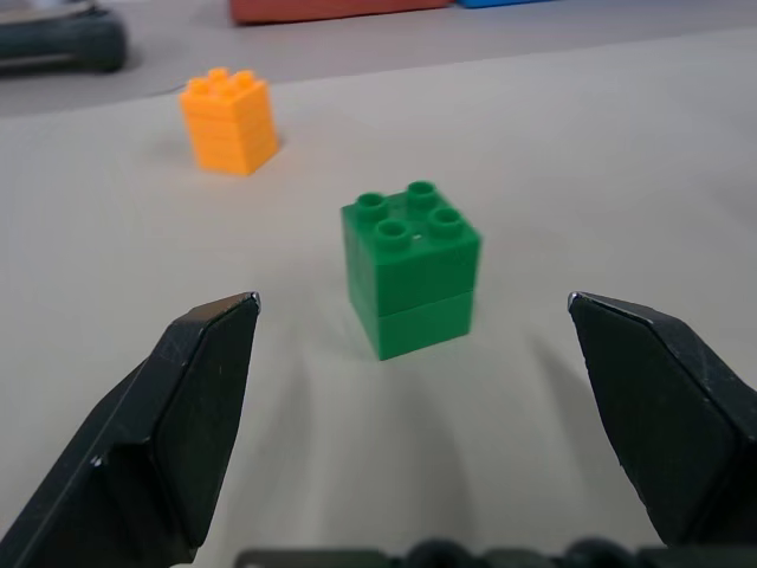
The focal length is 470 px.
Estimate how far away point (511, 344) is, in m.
0.143
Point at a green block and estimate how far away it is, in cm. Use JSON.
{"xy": [411, 247], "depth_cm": 12.7}
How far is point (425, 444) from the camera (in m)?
0.119
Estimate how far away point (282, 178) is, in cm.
22.8
